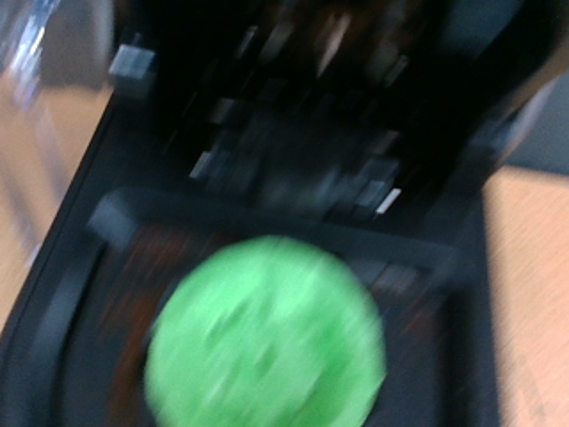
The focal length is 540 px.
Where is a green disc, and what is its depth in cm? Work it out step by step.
Pixel: (267, 338)
Endpoints: (153, 331), (381, 331)
Size in the image = 381 − 153 = 228 px
Real size ≈ 6.0 cm
Depth = focal length × real size / size in the image = 540 × 6.0 / 228 = 14.2 cm
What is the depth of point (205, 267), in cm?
14.6
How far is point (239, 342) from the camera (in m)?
0.135
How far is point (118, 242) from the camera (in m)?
0.147
